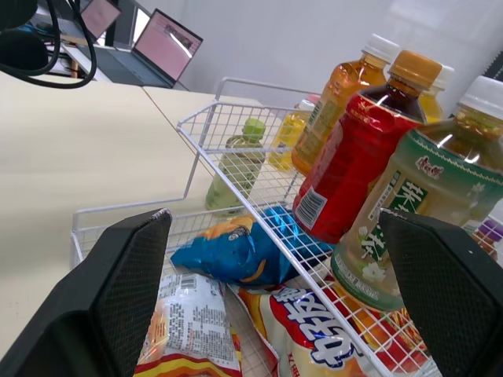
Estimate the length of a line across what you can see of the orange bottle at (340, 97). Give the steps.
Actual size ≈ 14.7 cm
Edges: (291, 156), (389, 40)
Size in pixels = √((389 - 291)² + (156 - 40)²) = 152 px
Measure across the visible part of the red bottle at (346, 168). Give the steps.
Actual size ≈ 15.0 cm
Edges: (304, 229), (424, 57)
Size in pixels = √((424 - 304)² + (229 - 57)²) = 210 px
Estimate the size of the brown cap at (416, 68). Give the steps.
Actual size ≈ 2.8 cm
Edges: (395, 59), (436, 77)
Size in pixels = √((436 - 395)² + (77 - 59)²) = 45 px
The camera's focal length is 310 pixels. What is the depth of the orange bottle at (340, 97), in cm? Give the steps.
Distance from the camera = focal length · actual size / size in pixels = 310 · 14.7 / 152 = 30.0 cm
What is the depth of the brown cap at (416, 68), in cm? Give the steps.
Distance from the camera = focal length · actual size / size in pixels = 310 · 2.8 / 45 = 19.3 cm
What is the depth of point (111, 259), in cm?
6.6
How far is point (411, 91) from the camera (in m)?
0.206
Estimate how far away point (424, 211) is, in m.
0.169
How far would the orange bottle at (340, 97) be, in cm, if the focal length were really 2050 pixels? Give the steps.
Distance from the camera = focal length · actual size / size in pixels = 2050 · 14.7 / 152 = 198.3 cm
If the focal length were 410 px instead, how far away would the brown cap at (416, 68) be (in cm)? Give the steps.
Distance from the camera = focal length · actual size / size in pixels = 410 · 2.8 / 45 = 25.5 cm
